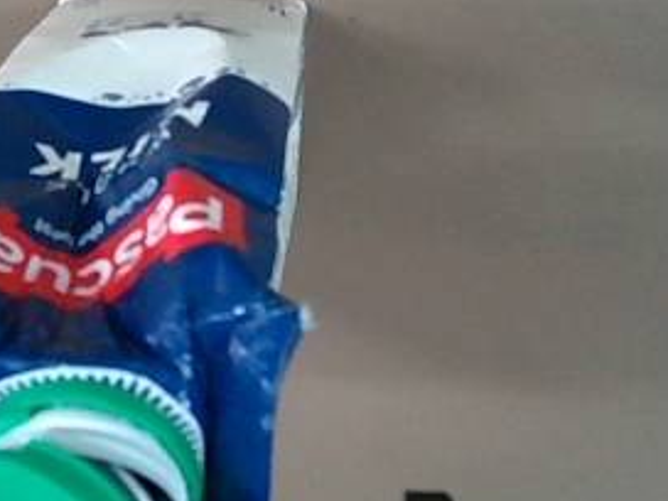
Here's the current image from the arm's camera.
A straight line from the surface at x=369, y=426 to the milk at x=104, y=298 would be 233 mm long.
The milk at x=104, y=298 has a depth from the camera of 127 mm.
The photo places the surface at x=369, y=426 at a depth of 350 mm.
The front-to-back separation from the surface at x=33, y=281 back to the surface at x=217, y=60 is 64 mm.
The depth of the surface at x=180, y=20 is 226 mm.
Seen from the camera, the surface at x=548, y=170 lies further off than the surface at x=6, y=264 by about 177 mm.
